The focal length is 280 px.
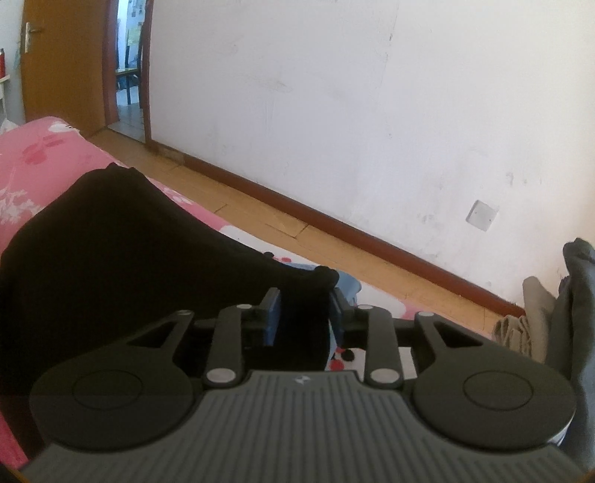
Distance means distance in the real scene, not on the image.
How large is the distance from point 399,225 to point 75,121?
2377mm

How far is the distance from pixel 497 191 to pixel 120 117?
2.775 metres

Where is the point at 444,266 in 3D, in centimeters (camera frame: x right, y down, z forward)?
(61.2, 14.5, 108.5)

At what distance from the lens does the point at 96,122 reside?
172.3 cm

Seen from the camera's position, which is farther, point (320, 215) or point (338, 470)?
point (320, 215)

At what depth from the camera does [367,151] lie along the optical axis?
99.7 cm

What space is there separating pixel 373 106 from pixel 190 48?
37.55 inches

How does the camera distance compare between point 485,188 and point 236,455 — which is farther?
point 485,188

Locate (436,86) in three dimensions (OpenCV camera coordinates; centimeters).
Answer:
(44.8, -49.0, 75.8)

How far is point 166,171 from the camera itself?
1463mm

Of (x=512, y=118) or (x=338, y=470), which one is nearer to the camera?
(x=338, y=470)

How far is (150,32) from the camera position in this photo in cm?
112.9

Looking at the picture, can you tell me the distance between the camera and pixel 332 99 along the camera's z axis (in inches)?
37.29

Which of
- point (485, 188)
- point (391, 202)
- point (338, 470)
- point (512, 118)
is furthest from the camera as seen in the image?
point (391, 202)

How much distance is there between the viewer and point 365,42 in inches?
30.68

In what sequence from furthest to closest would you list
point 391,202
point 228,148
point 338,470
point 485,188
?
point 228,148 → point 391,202 → point 485,188 → point 338,470

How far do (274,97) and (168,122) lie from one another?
30.38 inches

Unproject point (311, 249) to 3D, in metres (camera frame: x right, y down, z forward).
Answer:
(0.038, 0.068, 1.173)

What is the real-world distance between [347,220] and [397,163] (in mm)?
345

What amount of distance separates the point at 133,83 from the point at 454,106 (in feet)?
9.211

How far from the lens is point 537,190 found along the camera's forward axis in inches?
29.03

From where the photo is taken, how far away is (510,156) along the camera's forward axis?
0.745 meters

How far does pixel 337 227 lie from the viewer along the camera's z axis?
1225 millimetres
